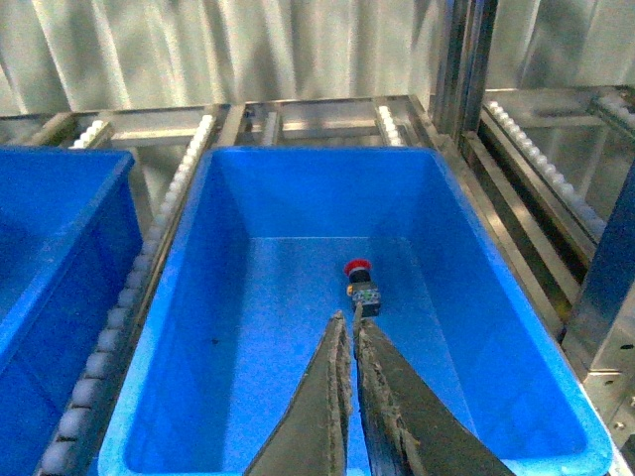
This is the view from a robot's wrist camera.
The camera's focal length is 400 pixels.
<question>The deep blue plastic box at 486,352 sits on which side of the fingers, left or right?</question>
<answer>right</answer>
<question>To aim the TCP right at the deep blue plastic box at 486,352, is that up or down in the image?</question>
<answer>down</answer>
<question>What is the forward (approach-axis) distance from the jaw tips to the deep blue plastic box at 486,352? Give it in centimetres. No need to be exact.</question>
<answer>approx. 22 cm</answer>
